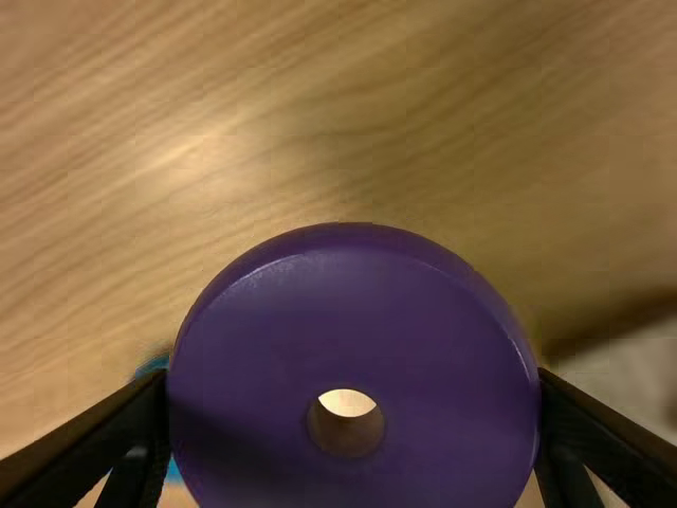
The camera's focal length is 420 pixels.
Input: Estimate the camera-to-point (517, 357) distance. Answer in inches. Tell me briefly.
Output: Depth: 3.0in.
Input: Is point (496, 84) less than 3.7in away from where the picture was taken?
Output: no
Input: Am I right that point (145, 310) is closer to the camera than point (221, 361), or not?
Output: no
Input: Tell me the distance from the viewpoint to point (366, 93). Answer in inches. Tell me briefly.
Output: About 7.8in from the camera.
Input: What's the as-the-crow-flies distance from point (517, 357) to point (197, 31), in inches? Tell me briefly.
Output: Roughly 8.1in in a straight line.
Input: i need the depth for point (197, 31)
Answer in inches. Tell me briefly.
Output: It's 7.9in away.
